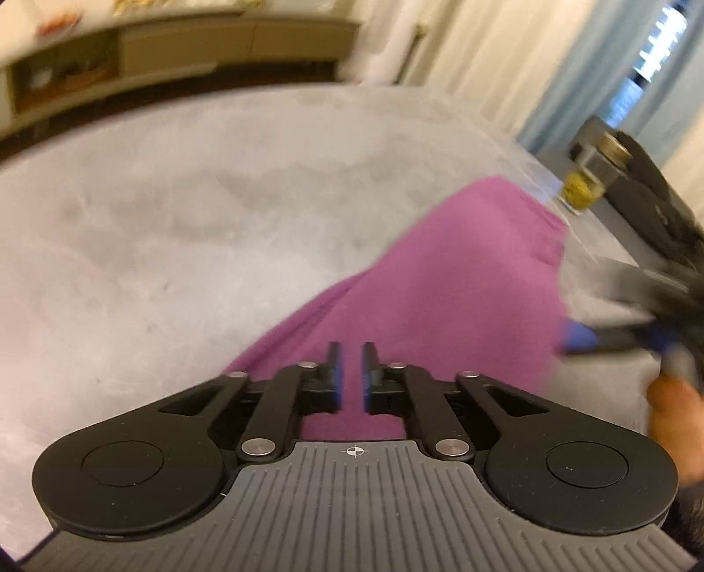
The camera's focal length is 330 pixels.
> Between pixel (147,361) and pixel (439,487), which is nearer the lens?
It looks like pixel (439,487) is nearer.
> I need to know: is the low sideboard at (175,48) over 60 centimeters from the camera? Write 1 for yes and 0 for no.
1
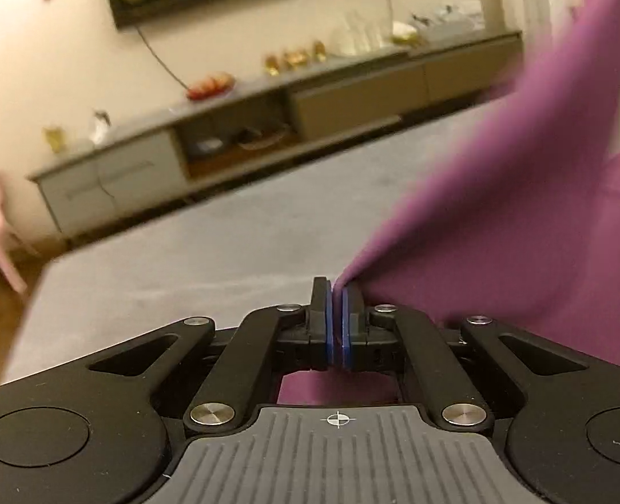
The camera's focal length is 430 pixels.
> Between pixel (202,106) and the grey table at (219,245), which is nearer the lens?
It looks like the grey table at (219,245) is nearer.
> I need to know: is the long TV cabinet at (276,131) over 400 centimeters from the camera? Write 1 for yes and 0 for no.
0
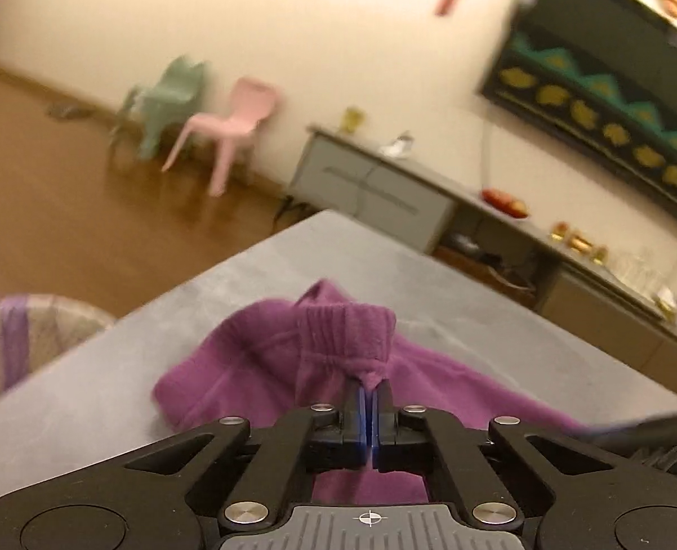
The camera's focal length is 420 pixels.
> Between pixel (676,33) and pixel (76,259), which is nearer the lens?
It looks like pixel (76,259) is nearer.
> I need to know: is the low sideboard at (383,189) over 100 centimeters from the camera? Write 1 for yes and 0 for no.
1
